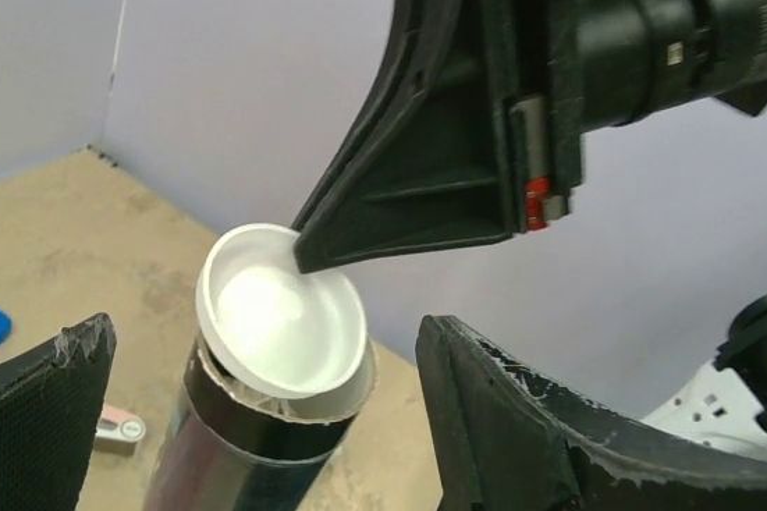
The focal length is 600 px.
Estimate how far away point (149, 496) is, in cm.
26.0
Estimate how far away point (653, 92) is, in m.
0.208
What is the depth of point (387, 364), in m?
0.791
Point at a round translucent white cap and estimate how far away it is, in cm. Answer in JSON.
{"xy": [283, 322], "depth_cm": 21.6}
